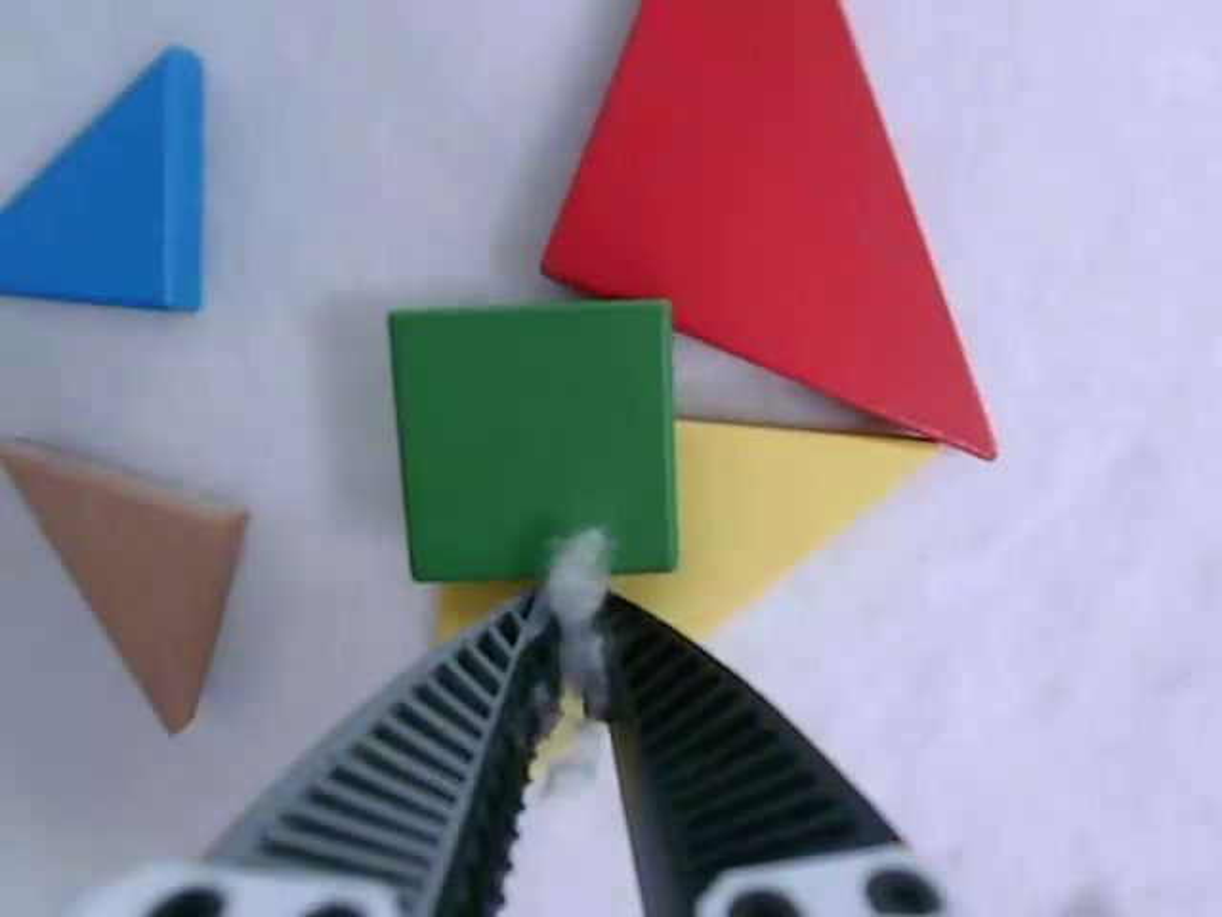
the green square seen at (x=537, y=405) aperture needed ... 3 centimeters
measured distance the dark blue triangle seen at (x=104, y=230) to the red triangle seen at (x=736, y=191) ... 8 centimeters
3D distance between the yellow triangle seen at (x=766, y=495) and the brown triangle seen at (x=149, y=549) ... 8 centimeters
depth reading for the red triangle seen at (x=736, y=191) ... 11 centimeters
